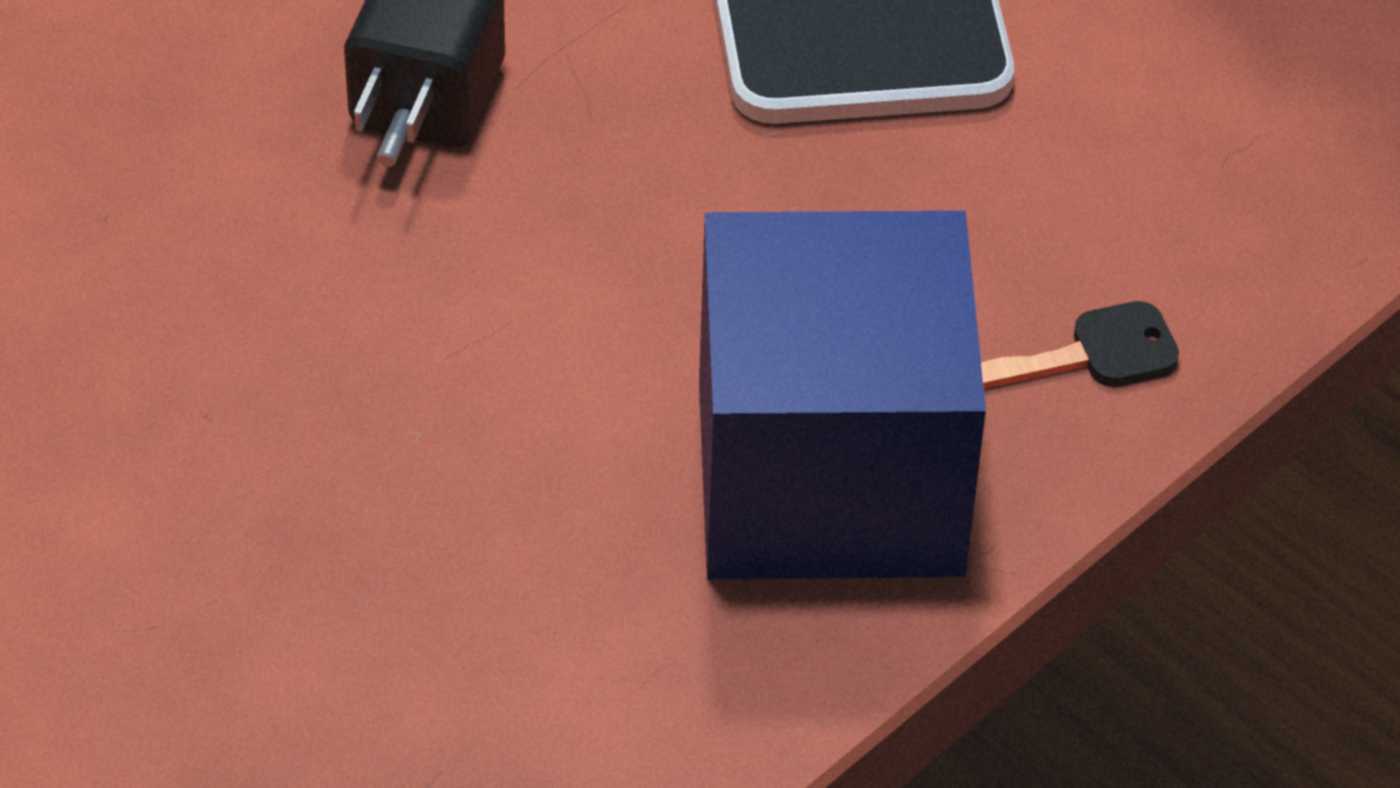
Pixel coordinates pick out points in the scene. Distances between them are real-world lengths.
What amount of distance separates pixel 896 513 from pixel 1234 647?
2.889 feet

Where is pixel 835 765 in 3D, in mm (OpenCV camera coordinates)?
(28, 78, 809)

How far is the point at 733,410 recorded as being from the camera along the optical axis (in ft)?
2.613

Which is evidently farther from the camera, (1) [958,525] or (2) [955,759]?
(2) [955,759]

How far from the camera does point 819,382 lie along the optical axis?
80.2 cm

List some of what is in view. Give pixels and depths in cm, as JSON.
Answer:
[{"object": "plug", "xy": [422, 69], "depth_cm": 90.1}]

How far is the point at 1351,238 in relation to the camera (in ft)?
2.981

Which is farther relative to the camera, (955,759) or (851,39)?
(955,759)

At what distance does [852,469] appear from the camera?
2.662ft

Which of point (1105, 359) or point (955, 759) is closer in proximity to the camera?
point (1105, 359)

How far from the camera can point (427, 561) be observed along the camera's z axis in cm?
84.1

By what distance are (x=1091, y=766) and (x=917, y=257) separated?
84.1cm

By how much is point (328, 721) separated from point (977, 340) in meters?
0.159

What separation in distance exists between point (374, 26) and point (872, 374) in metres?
0.171

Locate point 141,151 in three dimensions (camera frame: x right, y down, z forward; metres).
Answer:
(-0.133, -0.058, 0.918)

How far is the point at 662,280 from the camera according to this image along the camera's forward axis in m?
0.895

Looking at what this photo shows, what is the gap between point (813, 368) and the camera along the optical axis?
2.639ft

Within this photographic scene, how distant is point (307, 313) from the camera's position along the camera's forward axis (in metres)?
0.886
